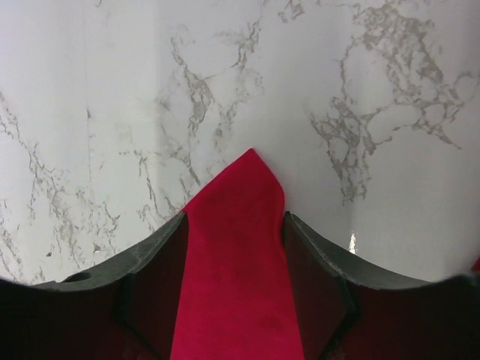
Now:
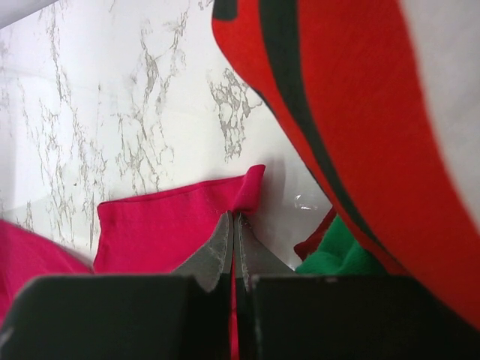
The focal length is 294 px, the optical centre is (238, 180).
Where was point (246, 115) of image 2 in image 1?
[370, 152]
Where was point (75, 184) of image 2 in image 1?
[48, 254]
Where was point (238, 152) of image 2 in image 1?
[362, 194]
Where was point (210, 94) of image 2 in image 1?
[311, 127]
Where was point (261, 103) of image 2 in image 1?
[390, 139]
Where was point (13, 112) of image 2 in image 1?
out of view
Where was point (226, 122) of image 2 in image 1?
[340, 160]
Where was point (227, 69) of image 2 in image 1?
[336, 98]
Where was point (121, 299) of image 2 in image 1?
on the gripper
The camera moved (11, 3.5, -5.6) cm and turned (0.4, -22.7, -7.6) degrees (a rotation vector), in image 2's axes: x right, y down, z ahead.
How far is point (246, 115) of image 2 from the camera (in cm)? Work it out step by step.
Same point in image 1: (370, 152)
Lens distortion: small
Without the rotation = (370, 152) rotated by (-0.4, 22.7, 7.6) degrees = (555, 178)
Parallax in x = 555 - 246 = 309 px
Pixels from centre = 555 - 238 = 317 px
Depth = (focal length · move right - pixels from centre · move ahead) / parallax = (294 · 11 - 317 · (-5.6)) / 309 = (3234 - (-1775.2)) / 309 = 5009.2 / 309 = 16.2 cm
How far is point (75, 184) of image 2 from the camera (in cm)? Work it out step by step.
Same point in image 1: (48, 254)
Lens distortion: small
Without the rotation = (48, 254) rotated by (-0.4, 22.7, 7.6) degrees = (178, 230)
Parallax in x = 178 - 75 = 103 px
Pixels from centre = 178 - 238 = -60 px
Depth = (focal length · move right - pixels from centre · move ahead) / parallax = (294 · 11 - (-60) · (-5.6)) / 103 = (3234 - 336) / 103 = 2898 / 103 = 28.1 cm
